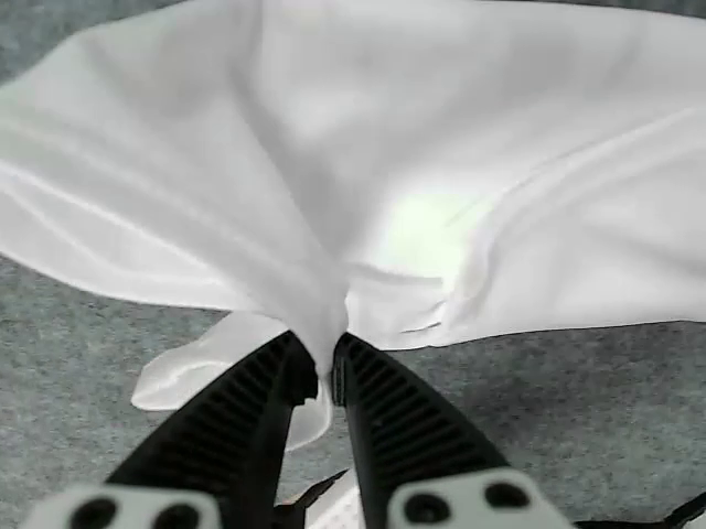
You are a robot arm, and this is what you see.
Can you tell how far the point at x=517, y=387 is from the camera? (Unit: inches) Return JSON.

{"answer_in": 10.0}

Can you tell how far the point at x=460, y=270 is from the camera? (Unit: inches) Return JSON.

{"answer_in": 8.1}

Can you tell how far the point at x=567, y=131 is from the camera? (Unit: inches) Return JSON.

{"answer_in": 7.1}

Can you tell how far the point at x=373, y=112 is from the camera? (Unit: inches) Return JSON.

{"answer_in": 6.9}

Can you tell how far the point at x=273, y=147 is from the camera? (Unit: inches) Return JSON.

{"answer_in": 7.1}

Can you tell how far the point at x=673, y=173 is from the camera? (Unit: inches) Return JSON.

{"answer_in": 7.3}

